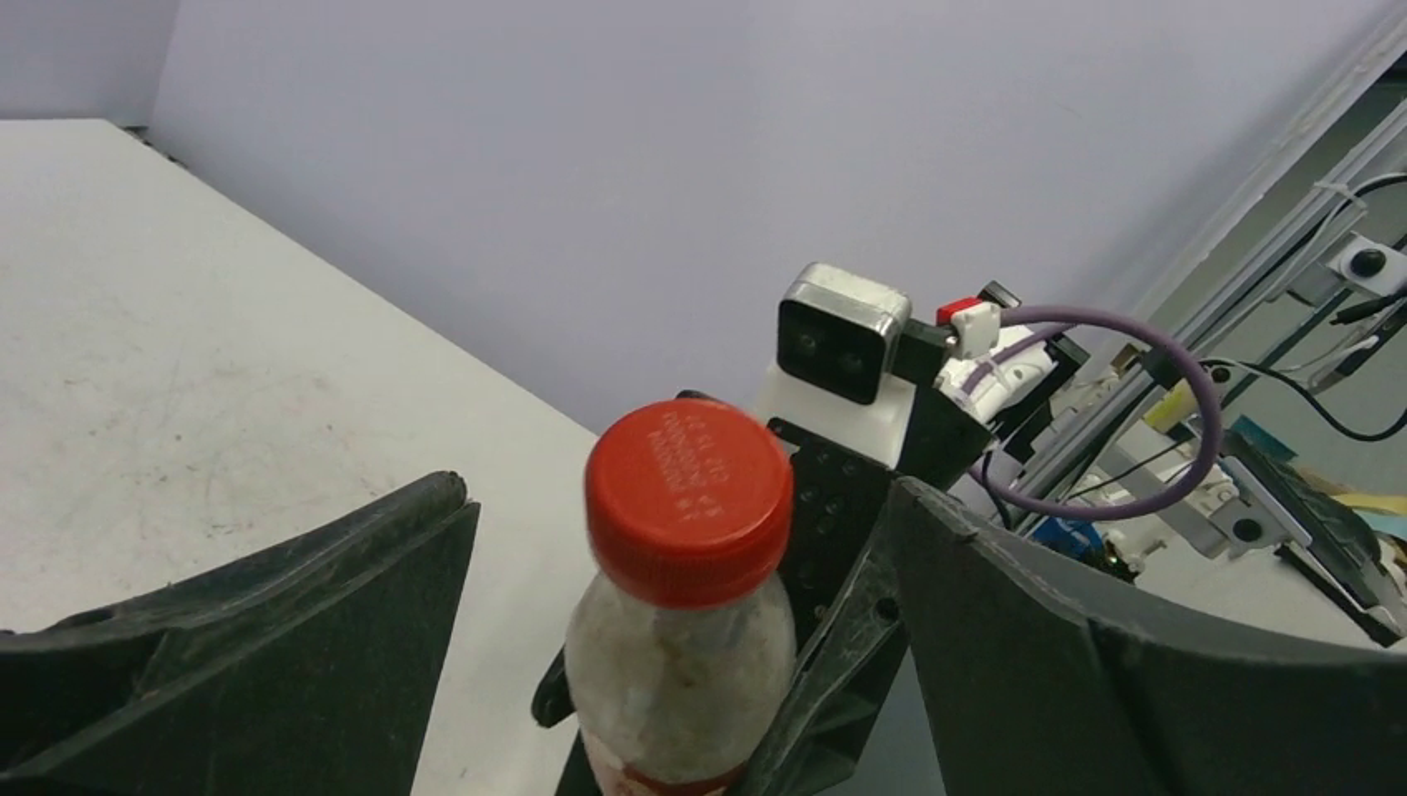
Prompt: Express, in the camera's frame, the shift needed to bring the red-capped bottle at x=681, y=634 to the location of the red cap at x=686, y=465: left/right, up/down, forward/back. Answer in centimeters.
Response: 0.1 centimetres right; 3.5 centimetres up; 1.3 centimetres back.

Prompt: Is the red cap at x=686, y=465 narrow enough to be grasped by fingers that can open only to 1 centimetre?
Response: No.

